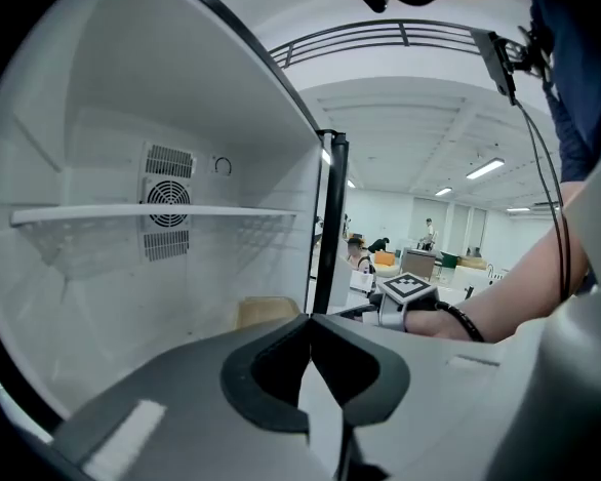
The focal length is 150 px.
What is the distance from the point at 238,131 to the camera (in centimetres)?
24.3

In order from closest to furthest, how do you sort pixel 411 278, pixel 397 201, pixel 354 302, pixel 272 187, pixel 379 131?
1. pixel 411 278
2. pixel 272 187
3. pixel 354 302
4. pixel 379 131
5. pixel 397 201

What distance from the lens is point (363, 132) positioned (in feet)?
7.554

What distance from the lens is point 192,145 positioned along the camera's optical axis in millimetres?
238

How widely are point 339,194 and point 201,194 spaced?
0.287m

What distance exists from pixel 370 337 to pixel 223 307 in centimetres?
40.6

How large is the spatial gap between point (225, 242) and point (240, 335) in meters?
0.333

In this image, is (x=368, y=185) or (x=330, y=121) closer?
(x=330, y=121)

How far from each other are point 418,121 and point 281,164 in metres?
2.621

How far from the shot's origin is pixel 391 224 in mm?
4985

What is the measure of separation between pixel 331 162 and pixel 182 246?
34.8 centimetres

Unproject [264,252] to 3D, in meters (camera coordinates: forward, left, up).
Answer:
(0.366, 0.087, -0.030)

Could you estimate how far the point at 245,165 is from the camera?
0.352 metres

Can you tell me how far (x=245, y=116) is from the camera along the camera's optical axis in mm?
194

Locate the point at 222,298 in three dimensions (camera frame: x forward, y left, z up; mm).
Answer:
(367, 204, -152)

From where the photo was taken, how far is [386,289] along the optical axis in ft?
0.635

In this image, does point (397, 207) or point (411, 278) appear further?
point (397, 207)

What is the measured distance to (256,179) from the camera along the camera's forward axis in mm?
346

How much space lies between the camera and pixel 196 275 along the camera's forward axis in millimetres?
302

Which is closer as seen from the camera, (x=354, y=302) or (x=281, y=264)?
(x=281, y=264)

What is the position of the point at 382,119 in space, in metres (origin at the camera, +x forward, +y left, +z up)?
(1.787, -1.210, 1.837)

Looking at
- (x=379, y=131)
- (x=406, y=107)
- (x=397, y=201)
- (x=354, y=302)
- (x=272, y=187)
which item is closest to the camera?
(x=272, y=187)

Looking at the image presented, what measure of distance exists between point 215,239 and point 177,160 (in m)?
0.186
